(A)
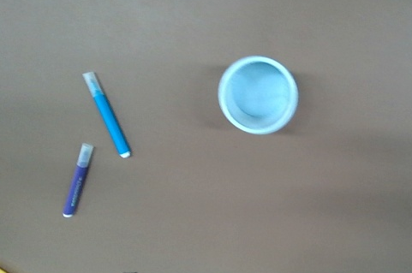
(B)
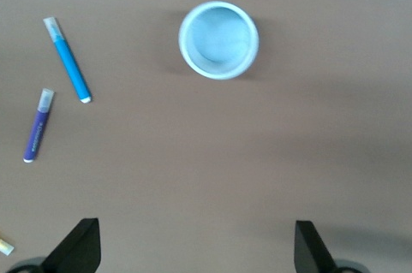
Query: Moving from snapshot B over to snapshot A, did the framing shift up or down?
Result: up
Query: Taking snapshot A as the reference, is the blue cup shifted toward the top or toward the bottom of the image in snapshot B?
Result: toward the top
